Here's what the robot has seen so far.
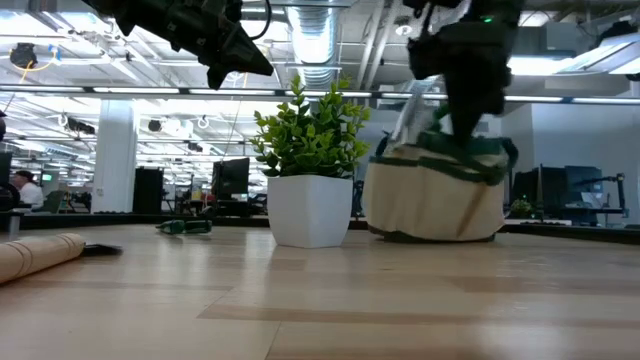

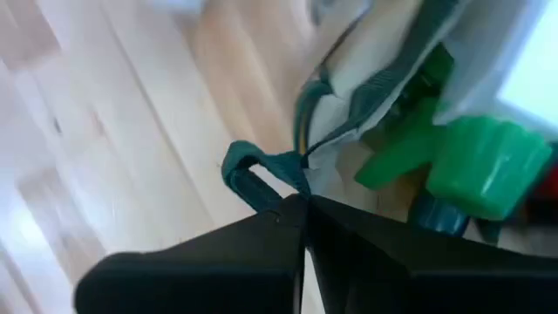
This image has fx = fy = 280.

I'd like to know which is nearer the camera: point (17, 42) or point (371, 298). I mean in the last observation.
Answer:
Point (371, 298)
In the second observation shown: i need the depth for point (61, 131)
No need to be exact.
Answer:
223mm
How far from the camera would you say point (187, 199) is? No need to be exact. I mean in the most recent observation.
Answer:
223mm
